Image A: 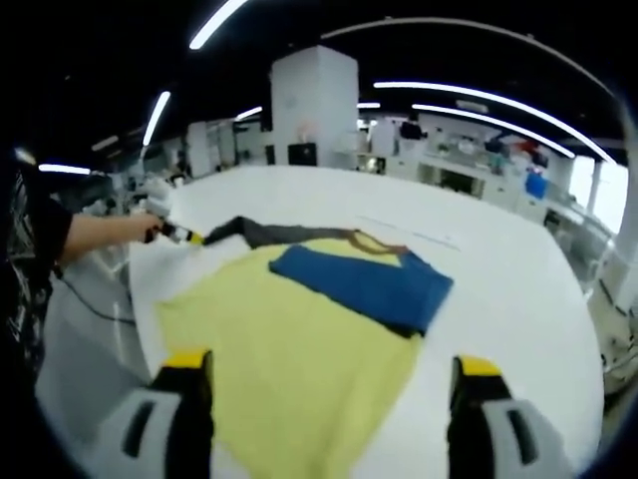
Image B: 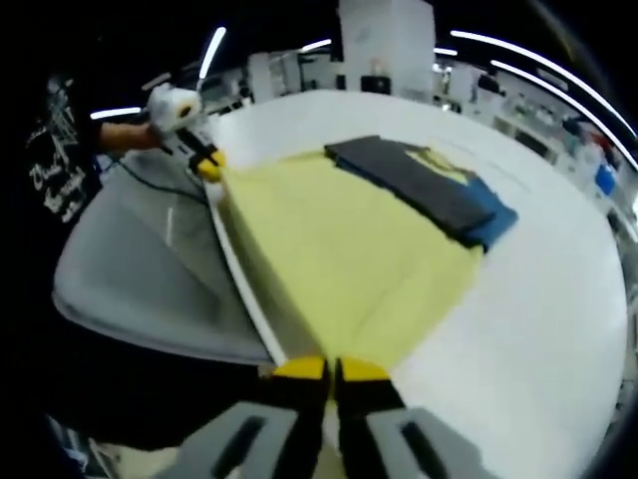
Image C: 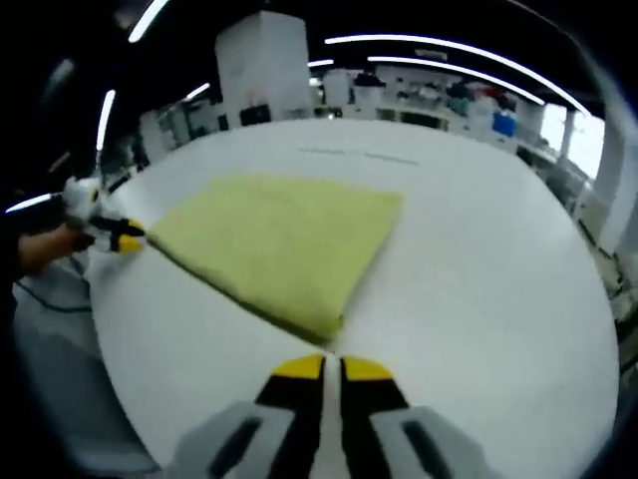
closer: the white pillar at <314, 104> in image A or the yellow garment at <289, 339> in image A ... yellow garment
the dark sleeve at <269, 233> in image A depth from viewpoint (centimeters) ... 48.0
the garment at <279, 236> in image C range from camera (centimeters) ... 21.7
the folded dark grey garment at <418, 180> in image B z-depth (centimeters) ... 26.9
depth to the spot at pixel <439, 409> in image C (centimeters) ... 8.8
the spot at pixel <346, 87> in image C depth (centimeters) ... 179.2
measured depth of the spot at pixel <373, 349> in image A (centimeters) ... 21.9
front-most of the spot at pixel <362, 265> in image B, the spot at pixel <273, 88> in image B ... spot at pixel <362, 265> in image B
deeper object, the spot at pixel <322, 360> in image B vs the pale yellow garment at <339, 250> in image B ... pale yellow garment at <339, 250> in image B
